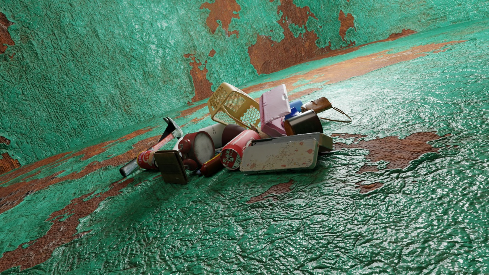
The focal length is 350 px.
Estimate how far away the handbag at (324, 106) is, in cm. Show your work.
Edges: (302, 104), (351, 122)
True span across the line of sight ≈ 16.2 cm
Span in pixels = √((351 − 302)² + (122 − 104)²) = 52 px
Depth = focal length × true span ÷ span in pixels = 350 × 16.2 ÷ 52 = 109.0 cm
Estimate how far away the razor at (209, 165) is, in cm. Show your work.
Edges: (220, 150), (197, 174)
True span across the line of sight ≈ 10.0 cm
Span in pixels = √((220 − 197)² + (174 − 150)²) = 33 px
Depth = focal length × true span ÷ span in pixels = 350 × 10.0 ÷ 33 = 106.1 cm
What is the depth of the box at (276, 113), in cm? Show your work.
Edges: (273, 88), (277, 137)
True span across the line of sight ≈ 15.3 cm
Span in pixels = √((277 − 273)² + (137 − 88)²) = 49 px
Depth = focal length × true span ÷ span in pixels = 350 × 15.3 ÷ 49 = 109.3 cm
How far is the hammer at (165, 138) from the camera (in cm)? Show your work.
Edges: (119, 169), (179, 126)
True span across the line of sight ≈ 29.0 cm
Span in pixels = √((179 − 119)² + (169 − 126)²) = 74 px
Depth = focal length × true span ÷ span in pixels = 350 × 29.0 ÷ 74 = 137.2 cm
